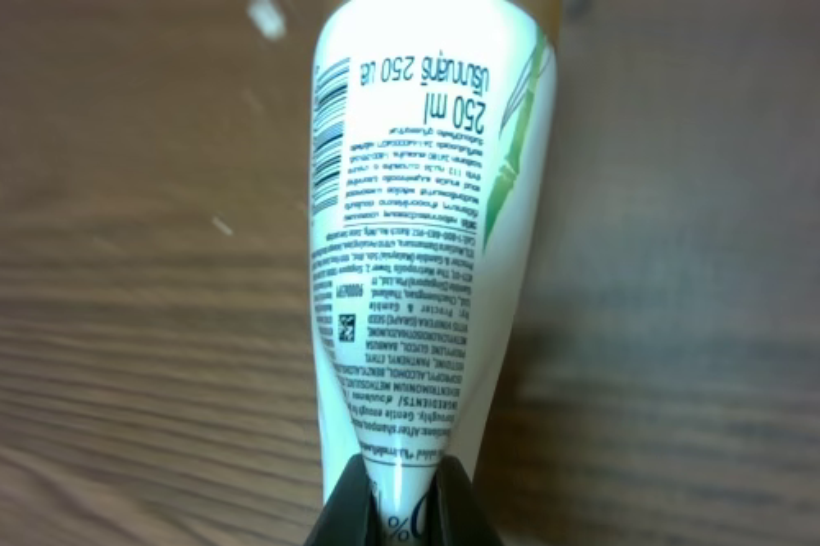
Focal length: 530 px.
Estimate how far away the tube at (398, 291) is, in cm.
9.4
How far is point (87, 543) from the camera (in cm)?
21.6
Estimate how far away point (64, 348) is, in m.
0.23
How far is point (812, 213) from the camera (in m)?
0.16
